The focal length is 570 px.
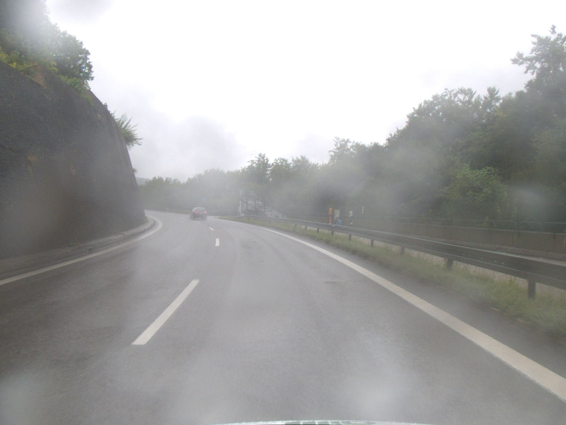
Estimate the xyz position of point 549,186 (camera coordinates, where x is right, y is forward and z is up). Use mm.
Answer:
(16108, 34000, 1504)

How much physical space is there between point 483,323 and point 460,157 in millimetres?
48896

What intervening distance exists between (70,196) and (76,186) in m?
1.16

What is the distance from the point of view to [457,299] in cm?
981

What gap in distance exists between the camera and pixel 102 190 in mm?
29915

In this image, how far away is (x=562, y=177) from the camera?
33.9m

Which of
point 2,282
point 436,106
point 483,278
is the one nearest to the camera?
point 483,278

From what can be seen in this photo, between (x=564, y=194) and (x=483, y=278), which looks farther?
(x=564, y=194)

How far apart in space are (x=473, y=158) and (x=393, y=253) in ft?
123

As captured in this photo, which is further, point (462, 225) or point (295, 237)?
point (462, 225)

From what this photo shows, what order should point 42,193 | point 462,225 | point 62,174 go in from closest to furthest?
point 42,193 < point 62,174 < point 462,225

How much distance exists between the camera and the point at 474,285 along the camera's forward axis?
32.3ft

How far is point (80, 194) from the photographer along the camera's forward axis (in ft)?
81.5

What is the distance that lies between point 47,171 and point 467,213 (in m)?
24.7

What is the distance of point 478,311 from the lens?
8.67m

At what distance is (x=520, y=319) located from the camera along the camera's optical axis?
7733 millimetres

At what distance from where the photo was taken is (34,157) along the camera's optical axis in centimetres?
1964

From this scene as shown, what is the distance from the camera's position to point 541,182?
34.4 meters

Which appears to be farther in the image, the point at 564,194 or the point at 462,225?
the point at 462,225

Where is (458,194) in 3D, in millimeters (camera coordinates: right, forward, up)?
(11063, 35564, 1050)

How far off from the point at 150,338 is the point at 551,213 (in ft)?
98.2

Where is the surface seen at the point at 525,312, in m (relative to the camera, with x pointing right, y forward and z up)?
(3.33, 7.76, -1.31)

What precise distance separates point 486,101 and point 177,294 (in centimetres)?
5774
